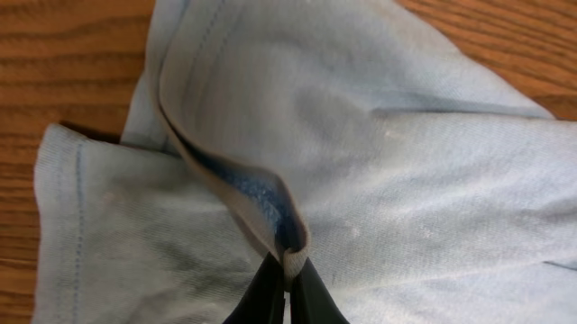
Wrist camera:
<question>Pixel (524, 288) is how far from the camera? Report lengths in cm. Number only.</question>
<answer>14.8</answer>
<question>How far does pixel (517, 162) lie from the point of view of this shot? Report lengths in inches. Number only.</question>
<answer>5.0</answer>
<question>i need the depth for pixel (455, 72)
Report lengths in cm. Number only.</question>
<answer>11.5</answer>
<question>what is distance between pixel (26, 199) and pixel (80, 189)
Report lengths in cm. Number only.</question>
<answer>2.4</answer>
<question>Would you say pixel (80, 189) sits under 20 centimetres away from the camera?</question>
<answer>Yep</answer>
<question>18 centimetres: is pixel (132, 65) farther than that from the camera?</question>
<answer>Nope</answer>
